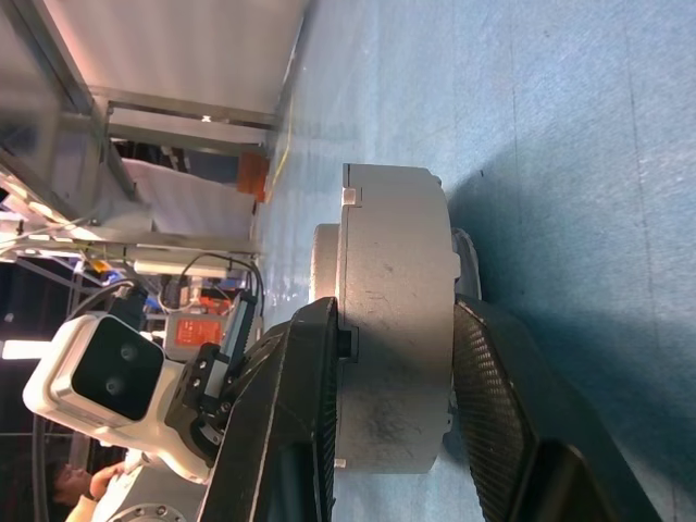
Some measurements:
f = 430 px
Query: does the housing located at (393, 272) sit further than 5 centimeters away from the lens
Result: yes
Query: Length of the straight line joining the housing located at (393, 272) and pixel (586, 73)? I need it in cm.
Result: Approximately 6.8 centimeters.
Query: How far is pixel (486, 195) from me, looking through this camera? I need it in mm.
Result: Close to 137 millimeters.
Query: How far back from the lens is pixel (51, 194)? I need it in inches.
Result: I'd say 32.0 inches.
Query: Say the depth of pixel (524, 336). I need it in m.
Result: I'd say 0.074 meters.
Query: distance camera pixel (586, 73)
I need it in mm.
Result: Around 102 millimeters.
